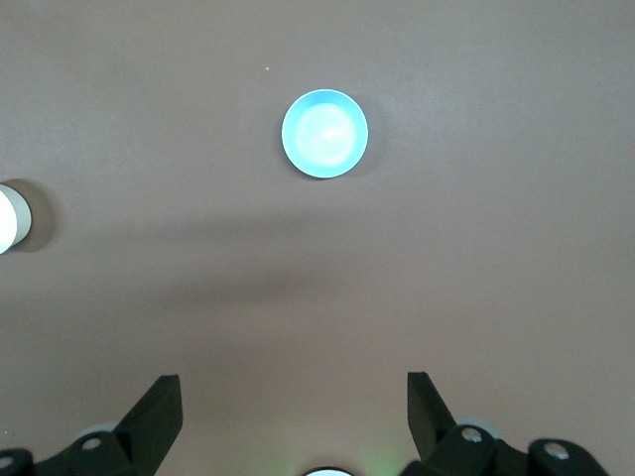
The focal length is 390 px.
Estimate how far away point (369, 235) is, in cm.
60.0
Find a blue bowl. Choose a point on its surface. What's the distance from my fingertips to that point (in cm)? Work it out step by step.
Where the fingertips would meet: pixel (294, 379), depth ≈ 16.4 cm
Blue bowl: pixel (324, 128), depth ≈ 56.8 cm
Ahead = object depth - fingertip depth = 56.8 - 16.4 = 40.4 cm
Right of the fingertips ≈ 1.8 cm
Down from the fingertips ≈ -22.4 cm
Distance = √(ahead² + right² + down²) = √(40.4² + 1.8² + (-22.4)²) = 46.2 cm
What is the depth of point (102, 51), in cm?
56.0
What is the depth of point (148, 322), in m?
0.639
